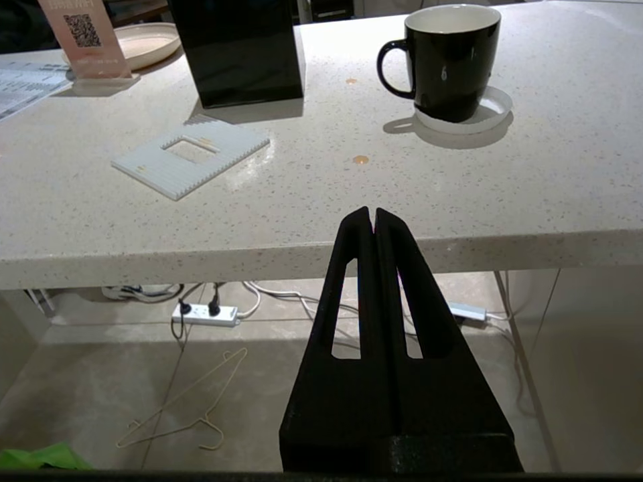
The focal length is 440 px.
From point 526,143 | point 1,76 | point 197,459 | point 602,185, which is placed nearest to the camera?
point 602,185

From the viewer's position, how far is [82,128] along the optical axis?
52.8 cm

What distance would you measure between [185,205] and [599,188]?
13.79 inches

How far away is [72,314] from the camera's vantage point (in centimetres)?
151.9

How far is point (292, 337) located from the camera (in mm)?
1331

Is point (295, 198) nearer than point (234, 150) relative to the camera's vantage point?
Yes

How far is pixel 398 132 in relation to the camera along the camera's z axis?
455 millimetres

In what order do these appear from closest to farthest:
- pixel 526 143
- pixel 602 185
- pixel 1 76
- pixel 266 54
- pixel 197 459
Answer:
pixel 602 185, pixel 526 143, pixel 266 54, pixel 1 76, pixel 197 459

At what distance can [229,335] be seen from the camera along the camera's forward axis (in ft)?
4.48

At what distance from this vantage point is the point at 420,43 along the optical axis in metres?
0.41

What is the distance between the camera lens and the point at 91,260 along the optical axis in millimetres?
342

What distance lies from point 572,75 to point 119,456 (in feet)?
4.25

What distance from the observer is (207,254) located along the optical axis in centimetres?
33.7

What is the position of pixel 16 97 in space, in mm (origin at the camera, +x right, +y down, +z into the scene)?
(-427, -201, 623)

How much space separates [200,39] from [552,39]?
44.8 cm

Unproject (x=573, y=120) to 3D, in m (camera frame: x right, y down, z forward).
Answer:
(0.249, -0.119, 0.422)

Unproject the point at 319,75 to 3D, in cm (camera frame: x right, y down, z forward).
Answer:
(-0.2, -22.3, 59.4)

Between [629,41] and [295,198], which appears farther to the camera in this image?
[629,41]

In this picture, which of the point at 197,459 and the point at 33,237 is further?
the point at 197,459

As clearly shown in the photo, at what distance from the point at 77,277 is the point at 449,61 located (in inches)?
14.77

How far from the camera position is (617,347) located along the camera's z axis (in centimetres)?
64.4

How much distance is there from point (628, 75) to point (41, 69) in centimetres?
83.0

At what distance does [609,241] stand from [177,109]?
0.48 metres
